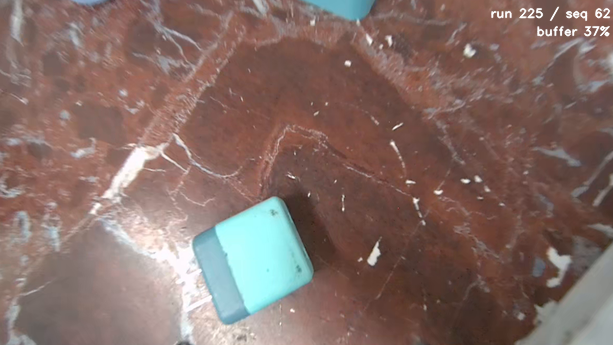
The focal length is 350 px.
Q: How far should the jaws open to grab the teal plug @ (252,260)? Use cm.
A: 4.8 cm
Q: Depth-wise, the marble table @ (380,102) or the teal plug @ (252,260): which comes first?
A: The teal plug
